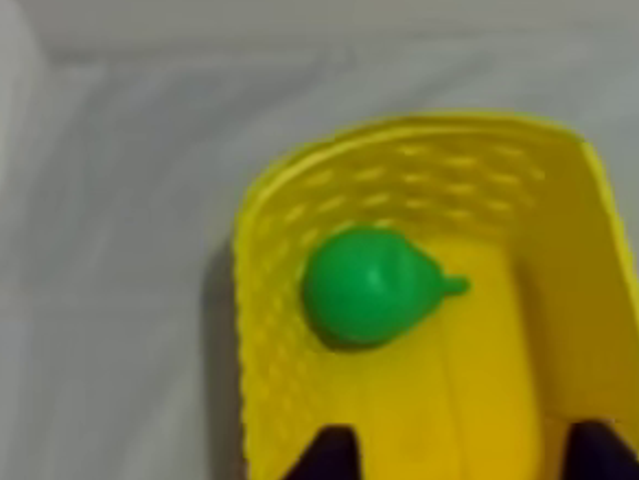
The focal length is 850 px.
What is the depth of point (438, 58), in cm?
62.9
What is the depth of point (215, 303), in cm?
53.7
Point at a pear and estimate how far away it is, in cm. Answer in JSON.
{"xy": [370, 286], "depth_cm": 48.2}
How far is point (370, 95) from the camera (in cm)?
61.4
